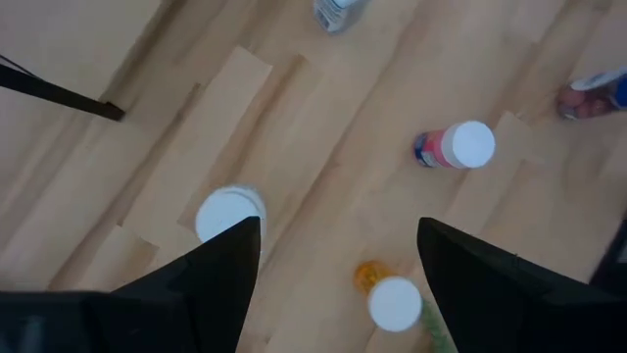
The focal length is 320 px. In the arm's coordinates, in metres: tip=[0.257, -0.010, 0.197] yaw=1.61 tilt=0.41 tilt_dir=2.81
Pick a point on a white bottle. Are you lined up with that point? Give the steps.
White bottle: pixel (336, 18)
Spot straight below the gripper: (294, 205)
Error right in the picture ≈ 0.035 m
Error up in the picture ≈ 0.172 m
Picture right, in the arm's axes = (cos(yaw), sin(yaw)) = (cos(1.61), sin(1.61)) = (-0.039, 0.999)
Picture up, in the arm's axes = (-sin(yaw), cos(yaw)) = (-0.999, -0.039)
Move = error right × picture right + error up × picture up = 0.035 × (-0.039, 0.999) + 0.172 × (-0.999, -0.039) = (-0.173, 0.028) m
Target = tip + move = (0.257, -0.010) + (-0.173, 0.028) = (0.084, 0.018) m
Distance to move = √((-0.173)² + 0.028²) = 0.175 m
Lined up (within 0.02 m)? 0.175 ≥ 0.02, so no
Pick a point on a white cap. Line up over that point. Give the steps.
White cap: pixel (395, 300)
Spot straight below the gripper: (294, 205)
Error right in the picture ≈ 0.081 m
Error up in the picture ≈ -0.078 m
Picture right, in the arm's axes = (cos(yaw), sin(yaw)) = (cos(1.61), sin(1.61)) = (-0.039, 0.999)
Picture up, in the arm's axes = (-sin(yaw), cos(yaw)) = (-0.999, -0.039)
Move = error right × picture right + error up × picture up = 0.081 × (-0.039, 0.999) + (-0.078) × (-0.999, -0.039) = (0.075, 0.084) m
Target = tip + move = (0.257, -0.010) + (0.075, 0.084) = (0.332, 0.074) m
Distance to move = √(0.075² + 0.084²) = 0.113 m
Lined up before moving (within 0.02 m)? 0.113 ≥ 0.02, so no
